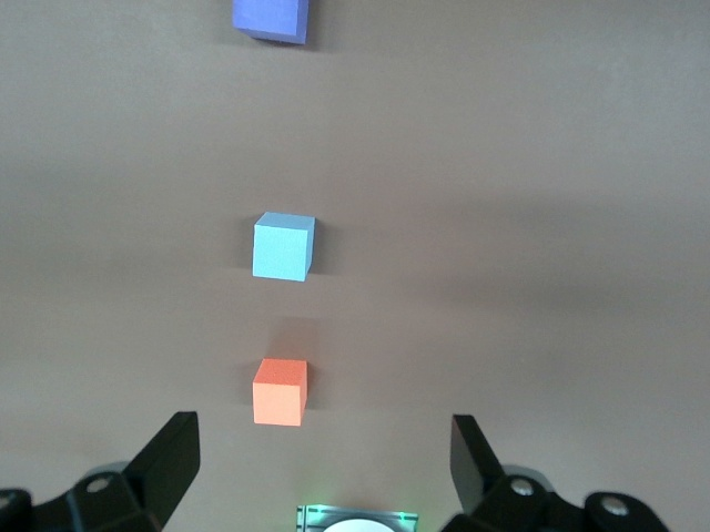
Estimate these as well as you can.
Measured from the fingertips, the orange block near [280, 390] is forty centimetres away.
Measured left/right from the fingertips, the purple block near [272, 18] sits seven centimetres left.
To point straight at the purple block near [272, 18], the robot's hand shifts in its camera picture up.
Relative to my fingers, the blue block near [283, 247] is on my left.
